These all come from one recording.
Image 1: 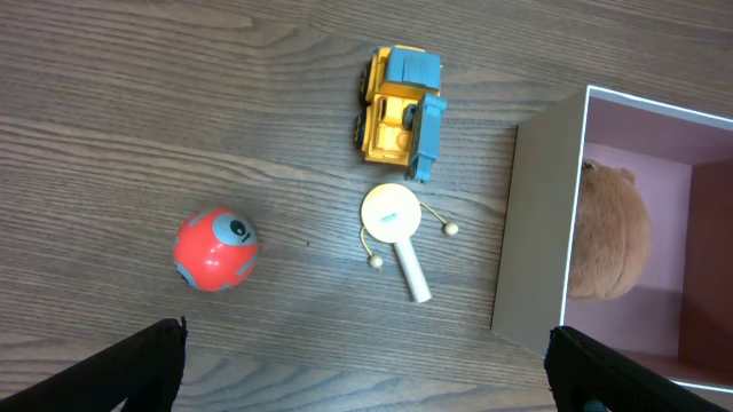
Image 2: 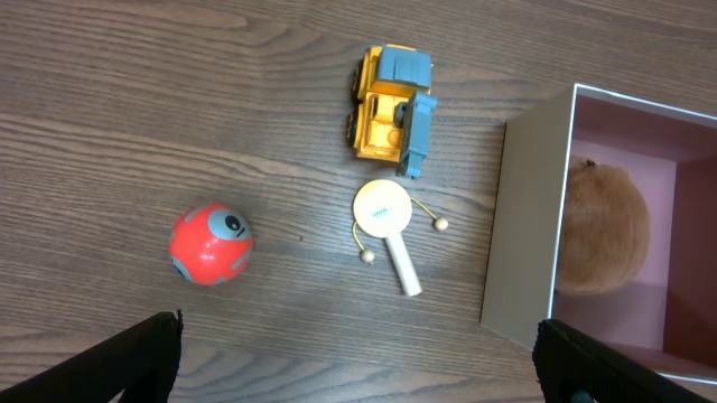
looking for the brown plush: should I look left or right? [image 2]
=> right
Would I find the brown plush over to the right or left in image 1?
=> right
